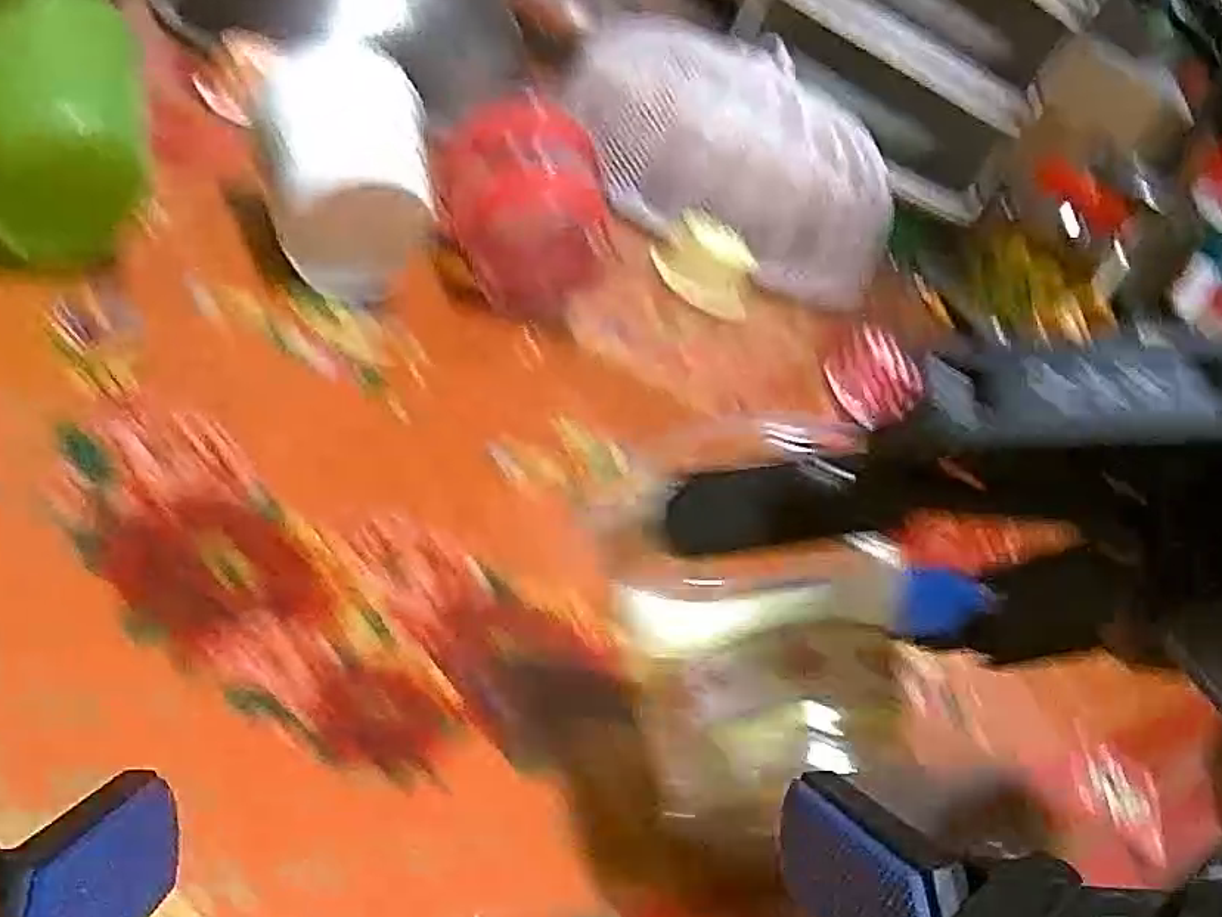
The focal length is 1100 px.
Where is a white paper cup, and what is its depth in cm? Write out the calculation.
Location: (341, 112)
Opposite edges: (267, 182), (425, 163)
Size in pixels = √((425 - 267)² + (182 - 163)²) = 159 px
True size ≈ 5.5 cm
Depth = focal length × true size / size in pixels = 1100 × 5.5 / 159 = 38.1 cm
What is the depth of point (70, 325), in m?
0.308
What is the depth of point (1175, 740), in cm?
40.2
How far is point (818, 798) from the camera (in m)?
0.129
